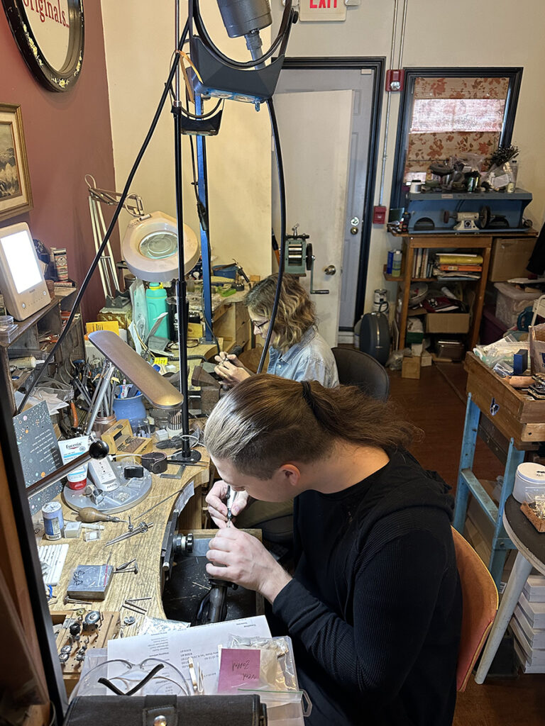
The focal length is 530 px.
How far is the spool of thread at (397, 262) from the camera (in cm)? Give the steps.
Endpoints: (398, 250), (395, 277)
Actual span ≈ 22.5 cm
Span in the image = √((398 - 395)² + (277 - 250)²) = 27 px
Depth = focal length · actual span / span in the image = 530 · 22.5 / 27 = 441.7 cm
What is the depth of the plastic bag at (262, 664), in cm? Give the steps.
Endpoints: (219, 664), (294, 664)
Actual span ≈ 13.4 cm
Span in the image = 294 - 219 = 75 px
Depth = focal length · actual span / span in the image = 530 · 13.4 / 75 = 94.7 cm
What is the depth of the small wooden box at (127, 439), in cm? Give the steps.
Endpoints: (112, 424), (140, 453)
Actual span ≈ 13.5 cm
Span in the image = √((140 - 112)² + (453 - 424)²) = 40 px
Depth = focal length · actual span / span in the image = 530 · 13.5 / 40 = 178.9 cm
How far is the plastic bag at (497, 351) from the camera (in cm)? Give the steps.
Endpoints: (476, 356), (527, 341)
Actual span ≈ 20.5 cm
Span in the image = √((527 - 476)² + (356 - 341)²) = 53 px
Depth = focal length · actual span / span in the image = 530 · 20.5 / 53 = 205.0 cm
